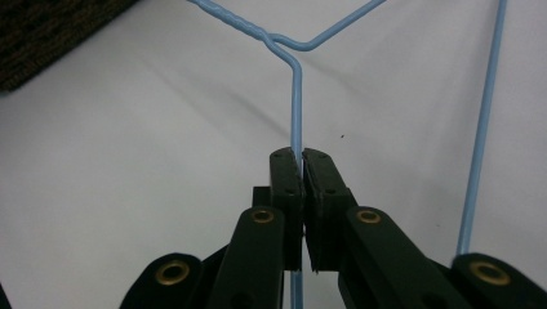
Query: closer one? the surface at (x=448, y=166) / the surface at (x=240, y=94)
Result: the surface at (x=448, y=166)
Query: Which is further into the scene, the surface at (x=354, y=228) or the surface at (x=530, y=107)?
Result: the surface at (x=530, y=107)
Query: Compute the depth of the surface at (x=156, y=94) in camera coordinates. Use mm.
Result: 200 mm
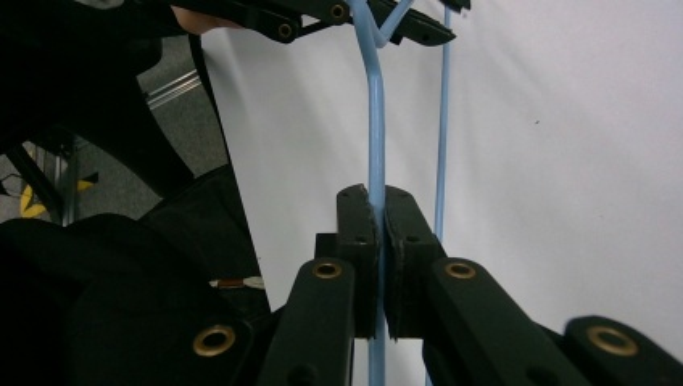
Query: closer one? the surface at (x=245, y=145) / the surface at (x=487, y=209)
Result: the surface at (x=487, y=209)
Query: Which is further into the scene, the surface at (x=445, y=269) or the surface at (x=678, y=274)?
Result: the surface at (x=678, y=274)
Query: Compute the depth of the surface at (x=351, y=171) in camera coordinates. Use mm.
Result: 243 mm
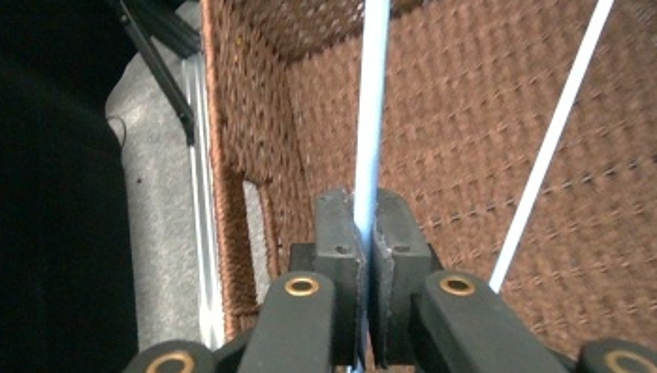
Query: closer one? the surface at (x=49, y=362) / the surface at (x=245, y=53)
Result: the surface at (x=245, y=53)
Query: Which is further into the scene, the surface at (x=159, y=358) or the surface at (x=72, y=57)?
Result: the surface at (x=72, y=57)
Query: Compute the depth of the surface at (x=273, y=259) in camera coordinates. Use mm.
Result: 252 mm
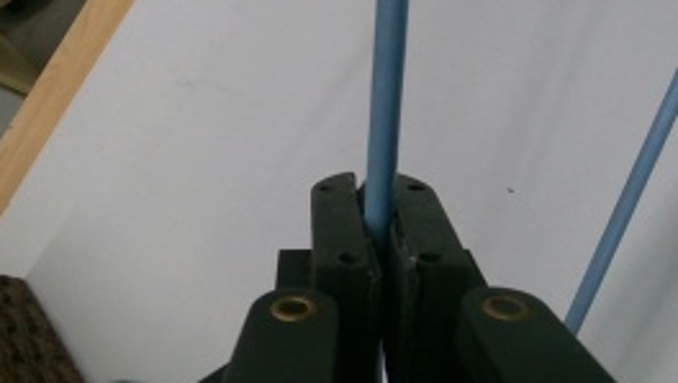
Query: closer one? the surface at (x=463, y=155) / the surface at (x=278, y=6)
Result: the surface at (x=463, y=155)
Query: Which is further into the scene, the surface at (x=283, y=176) or the surface at (x=178, y=57)?
Result: the surface at (x=178, y=57)
Query: Compute the depth of the surface at (x=278, y=181) in camera coordinates. Use mm.
Result: 279 mm
